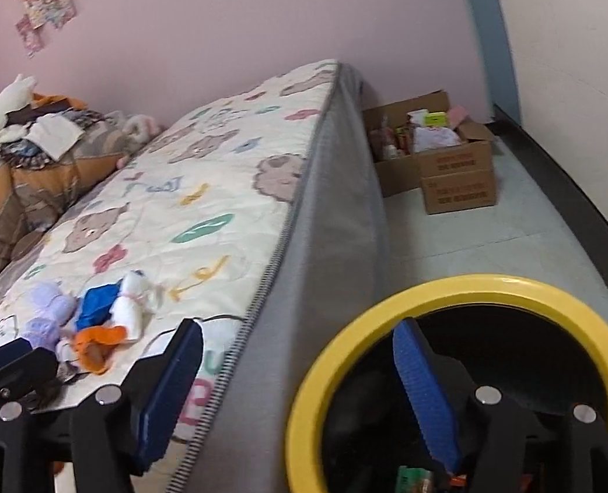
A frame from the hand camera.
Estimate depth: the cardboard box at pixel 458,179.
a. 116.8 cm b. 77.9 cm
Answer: a
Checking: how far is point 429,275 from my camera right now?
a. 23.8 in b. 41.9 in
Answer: b
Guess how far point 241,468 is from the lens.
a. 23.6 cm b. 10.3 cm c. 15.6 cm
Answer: a
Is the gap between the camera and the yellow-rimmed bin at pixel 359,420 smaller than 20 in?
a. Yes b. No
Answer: a
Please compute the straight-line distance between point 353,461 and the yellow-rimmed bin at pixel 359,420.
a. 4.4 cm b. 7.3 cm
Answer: a
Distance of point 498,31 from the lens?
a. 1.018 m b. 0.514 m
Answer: a
